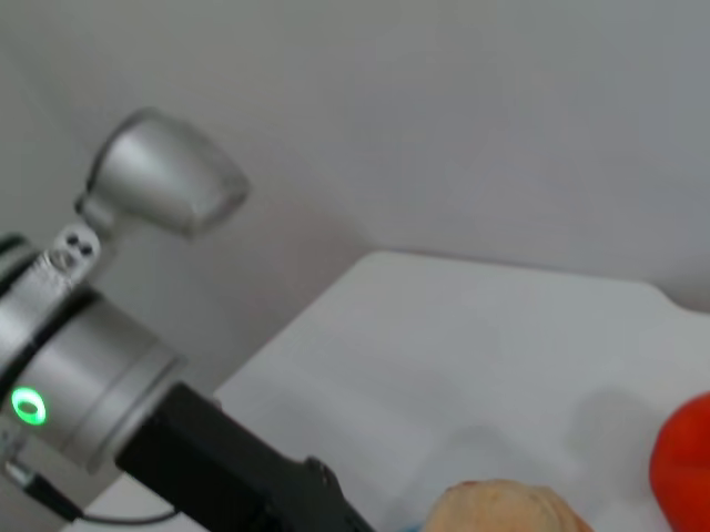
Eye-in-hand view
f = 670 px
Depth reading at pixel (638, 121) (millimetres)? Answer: 421 mm
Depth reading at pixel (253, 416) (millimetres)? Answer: 655 mm
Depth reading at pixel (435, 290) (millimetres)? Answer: 665 mm
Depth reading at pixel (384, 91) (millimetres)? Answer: 588 mm
